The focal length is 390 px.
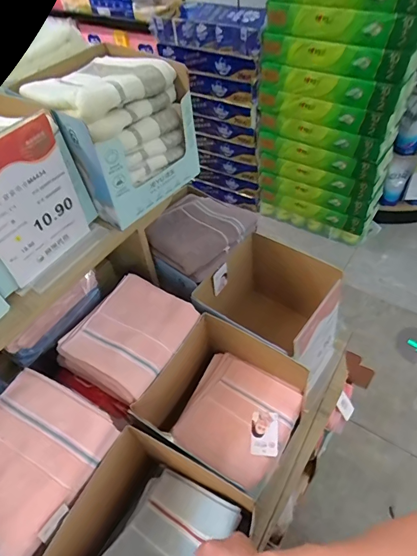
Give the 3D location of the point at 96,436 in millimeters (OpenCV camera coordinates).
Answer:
(-150, 211, 520)

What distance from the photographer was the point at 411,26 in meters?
1.174

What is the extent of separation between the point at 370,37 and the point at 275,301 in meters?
1.012

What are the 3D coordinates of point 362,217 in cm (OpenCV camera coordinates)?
(75.9, -30.0, 192.1)

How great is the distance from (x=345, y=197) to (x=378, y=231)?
345 millimetres

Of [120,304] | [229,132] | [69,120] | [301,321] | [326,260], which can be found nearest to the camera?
[69,120]

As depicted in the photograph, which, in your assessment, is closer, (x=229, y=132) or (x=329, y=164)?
(x=329, y=164)

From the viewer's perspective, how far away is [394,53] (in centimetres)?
128.6

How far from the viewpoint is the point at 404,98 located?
4.605ft

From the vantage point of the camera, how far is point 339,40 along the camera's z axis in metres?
1.386

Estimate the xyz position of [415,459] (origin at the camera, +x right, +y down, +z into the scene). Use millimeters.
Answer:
(758, 665, 1422)

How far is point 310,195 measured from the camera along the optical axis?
1.972 metres

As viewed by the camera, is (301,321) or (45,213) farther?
(301,321)

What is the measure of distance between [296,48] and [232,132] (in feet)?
1.786

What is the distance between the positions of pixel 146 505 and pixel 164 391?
0.560 ft

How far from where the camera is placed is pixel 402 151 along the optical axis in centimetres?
180.4

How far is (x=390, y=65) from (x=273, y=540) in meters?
1.450

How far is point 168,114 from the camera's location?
0.608m

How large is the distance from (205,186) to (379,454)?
160.9 cm

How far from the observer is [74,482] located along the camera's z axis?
0.495m

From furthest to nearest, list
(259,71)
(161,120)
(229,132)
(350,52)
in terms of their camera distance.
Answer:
1. (229,132)
2. (259,71)
3. (350,52)
4. (161,120)

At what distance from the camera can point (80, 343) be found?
2.049ft
